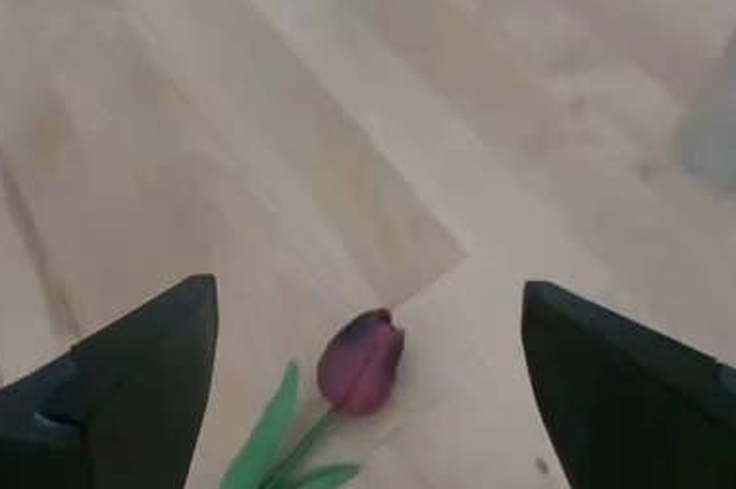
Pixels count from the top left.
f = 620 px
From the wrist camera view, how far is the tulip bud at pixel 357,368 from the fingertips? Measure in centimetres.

Estimated at 16.7cm.

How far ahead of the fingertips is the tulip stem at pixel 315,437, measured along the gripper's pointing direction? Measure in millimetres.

The tulip stem at pixel 315,437 is 130mm ahead.

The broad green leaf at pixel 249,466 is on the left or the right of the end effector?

Looks like left.

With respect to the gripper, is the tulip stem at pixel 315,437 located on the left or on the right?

I'm going with left.

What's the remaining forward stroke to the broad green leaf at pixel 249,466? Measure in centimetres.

11.2cm in the pointing direction.

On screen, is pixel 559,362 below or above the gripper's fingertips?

Pixel 559,362 appears below the gripper's fingertips in the photo.

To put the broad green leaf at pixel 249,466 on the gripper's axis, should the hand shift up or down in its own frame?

Move down.

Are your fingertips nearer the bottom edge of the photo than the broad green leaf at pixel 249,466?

No.

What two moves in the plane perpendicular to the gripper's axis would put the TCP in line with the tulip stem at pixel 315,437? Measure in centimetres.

It's 1.1cm to the left and 14.9cm down in the gripper's frame.

